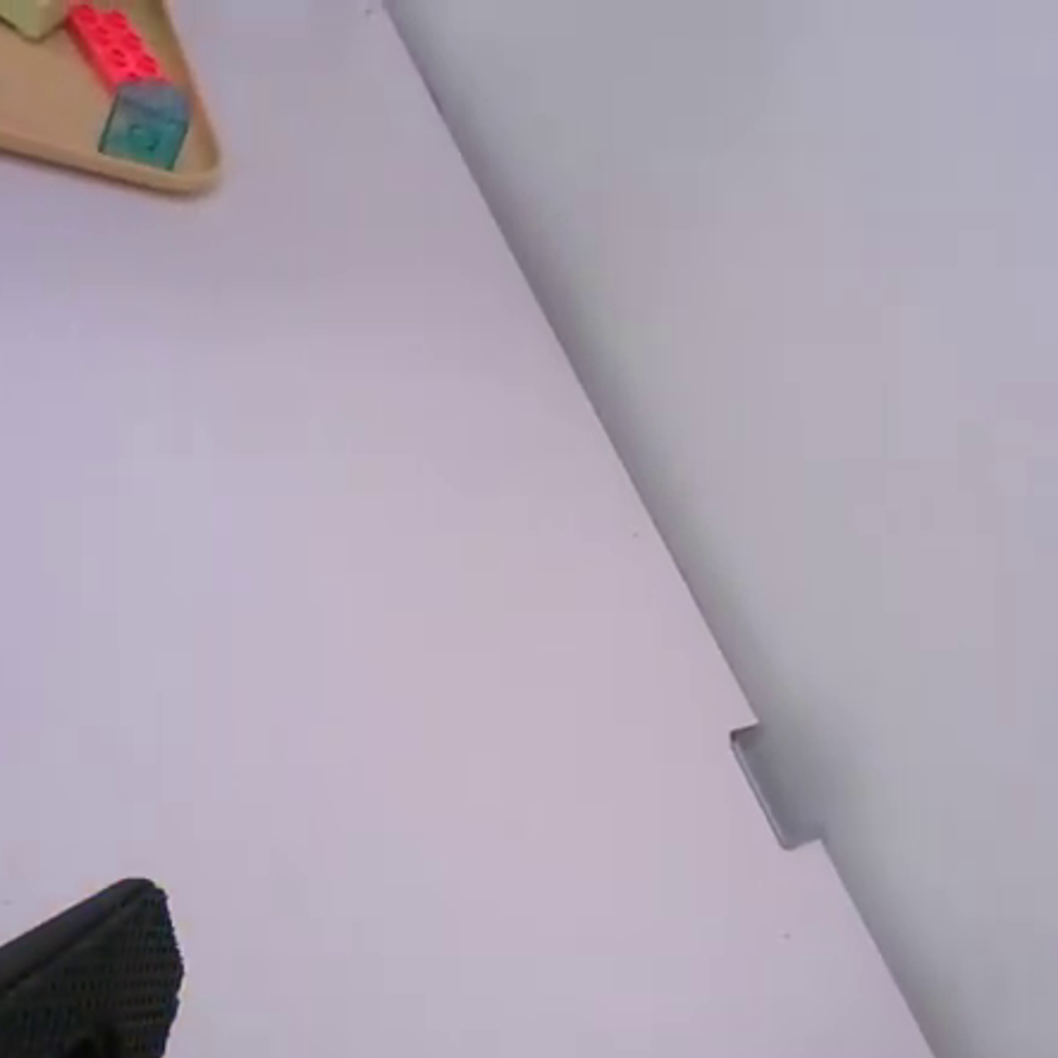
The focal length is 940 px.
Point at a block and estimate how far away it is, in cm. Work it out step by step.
Position in the image: (149, 118)
Endpoints: (135, 161), (162, 82)
Apparent size = √((162 − 135)² + (161 − 82)²) = 83 px
Physical size ≈ 3.9 cm
Depth = focal length × physical size ÷ apparent size = 940 × 3.9 ÷ 83 = 44.2 cm
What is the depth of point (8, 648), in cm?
29.2
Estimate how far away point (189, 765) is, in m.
0.30
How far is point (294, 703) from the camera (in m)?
0.34
